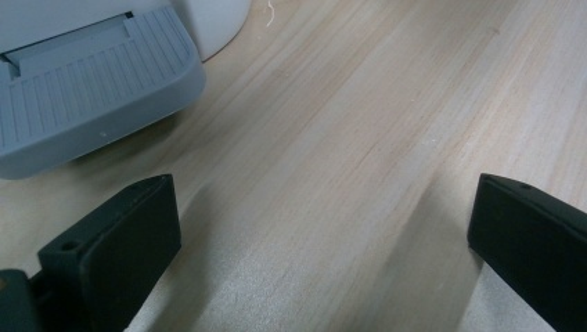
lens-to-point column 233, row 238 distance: 0.098 meters.
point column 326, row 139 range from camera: 0.115 meters.
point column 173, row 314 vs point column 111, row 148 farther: Point column 111, row 148.
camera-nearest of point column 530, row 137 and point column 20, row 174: Point column 20, row 174.
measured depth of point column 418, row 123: 0.119 meters.
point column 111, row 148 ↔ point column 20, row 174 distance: 0.033 meters.
